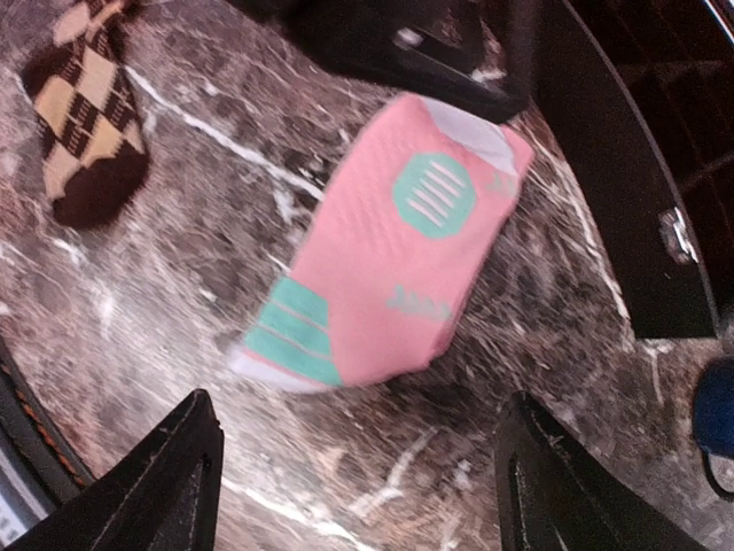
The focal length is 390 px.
To center on the brown argyle sock @ column 77, row 86, the arm must translate left.
The gap between the jaw tips and the pink sock @ column 365, row 309 is about 0.124 m.
Measured along the approach axis, the fingertips are short of the brown argyle sock @ column 77, row 86 by 0.197 m.
